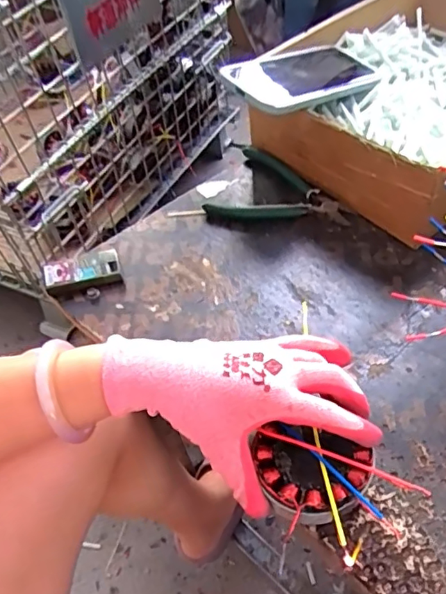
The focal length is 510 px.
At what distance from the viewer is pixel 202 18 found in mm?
1345

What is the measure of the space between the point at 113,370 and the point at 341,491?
0.547 ft

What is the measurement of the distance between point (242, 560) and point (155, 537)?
0.165 meters

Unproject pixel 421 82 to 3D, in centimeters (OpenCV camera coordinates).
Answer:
(23.1, -23.8, 61.6)

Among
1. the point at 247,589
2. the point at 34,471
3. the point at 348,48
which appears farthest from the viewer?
the point at 247,589

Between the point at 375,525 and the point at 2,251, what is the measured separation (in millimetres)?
1002

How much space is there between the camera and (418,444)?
375mm

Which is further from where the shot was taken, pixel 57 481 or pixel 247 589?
pixel 247 589

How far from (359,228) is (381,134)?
0.090m

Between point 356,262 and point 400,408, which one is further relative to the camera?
point 356,262

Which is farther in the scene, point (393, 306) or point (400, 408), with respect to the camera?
point (393, 306)

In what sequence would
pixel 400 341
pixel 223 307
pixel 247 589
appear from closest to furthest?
1. pixel 400 341
2. pixel 223 307
3. pixel 247 589

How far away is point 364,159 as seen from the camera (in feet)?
1.655

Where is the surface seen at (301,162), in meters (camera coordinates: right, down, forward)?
(0.089, -0.139, 0.589)

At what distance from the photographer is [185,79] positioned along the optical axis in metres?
1.361

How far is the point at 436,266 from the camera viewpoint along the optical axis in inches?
19.67

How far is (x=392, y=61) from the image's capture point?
0.630 m

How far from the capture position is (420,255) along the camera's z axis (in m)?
0.512

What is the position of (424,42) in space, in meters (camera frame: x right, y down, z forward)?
(0.249, -0.300, 0.663)

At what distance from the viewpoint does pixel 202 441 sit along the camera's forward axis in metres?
0.330

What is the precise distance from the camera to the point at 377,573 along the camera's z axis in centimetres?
31.5

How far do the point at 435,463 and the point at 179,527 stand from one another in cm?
38.5

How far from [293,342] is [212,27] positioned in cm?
119.9
